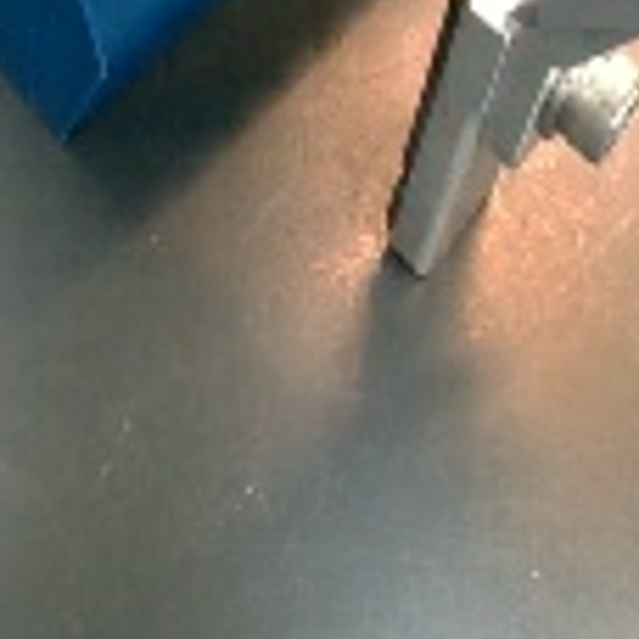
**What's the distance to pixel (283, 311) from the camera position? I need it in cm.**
12.7

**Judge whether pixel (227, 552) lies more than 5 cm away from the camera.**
Yes

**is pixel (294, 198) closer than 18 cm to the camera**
Yes

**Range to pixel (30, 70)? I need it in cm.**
12.7

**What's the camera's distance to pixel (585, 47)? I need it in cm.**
10.4

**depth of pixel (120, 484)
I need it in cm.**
11.3

